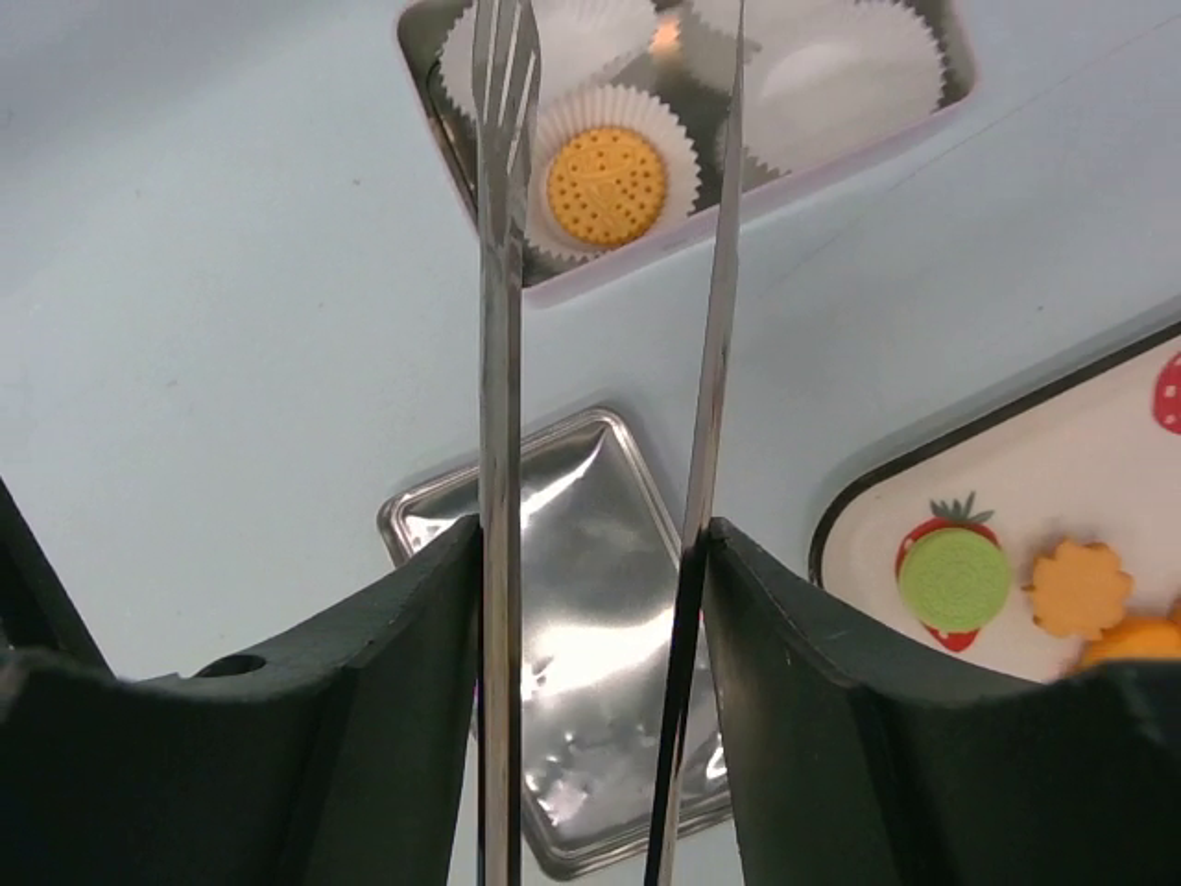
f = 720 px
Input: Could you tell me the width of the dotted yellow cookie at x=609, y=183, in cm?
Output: 4.9 cm.
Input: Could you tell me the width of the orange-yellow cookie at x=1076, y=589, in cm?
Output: 4.0 cm.
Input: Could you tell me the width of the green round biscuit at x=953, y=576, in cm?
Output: 4.7 cm.
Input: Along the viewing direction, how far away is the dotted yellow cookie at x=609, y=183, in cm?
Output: 29.3 cm.
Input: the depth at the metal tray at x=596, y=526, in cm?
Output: 32.0 cm.
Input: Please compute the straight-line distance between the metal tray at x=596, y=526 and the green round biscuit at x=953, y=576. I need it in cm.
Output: 15.5 cm.
